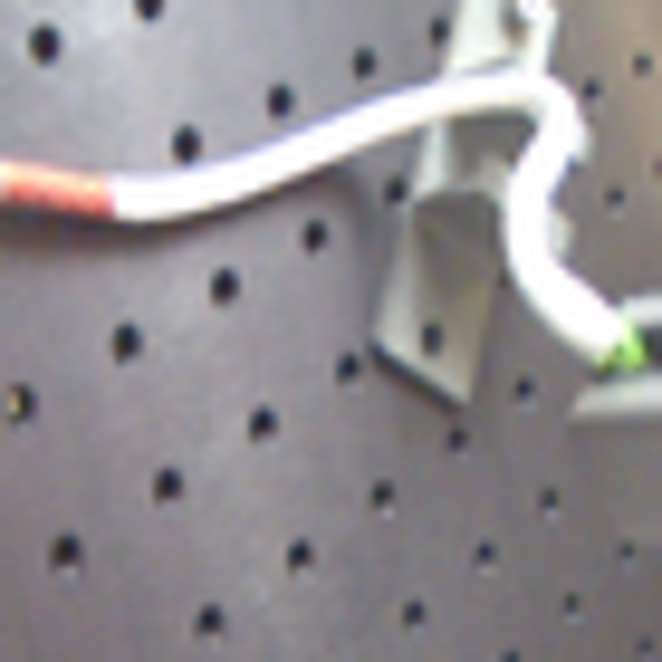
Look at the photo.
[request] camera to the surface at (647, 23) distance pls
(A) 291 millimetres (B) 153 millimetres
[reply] (A) 291 millimetres
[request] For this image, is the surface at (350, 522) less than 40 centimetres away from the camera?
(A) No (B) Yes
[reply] (B) Yes
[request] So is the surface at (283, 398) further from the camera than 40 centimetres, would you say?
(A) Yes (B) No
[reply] (B) No
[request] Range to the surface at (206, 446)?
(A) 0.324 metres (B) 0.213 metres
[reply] (B) 0.213 metres
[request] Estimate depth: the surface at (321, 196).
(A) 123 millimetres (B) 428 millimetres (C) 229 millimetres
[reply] (C) 229 millimetres
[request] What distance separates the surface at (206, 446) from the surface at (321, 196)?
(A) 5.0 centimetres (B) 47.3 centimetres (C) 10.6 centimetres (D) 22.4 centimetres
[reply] (A) 5.0 centimetres
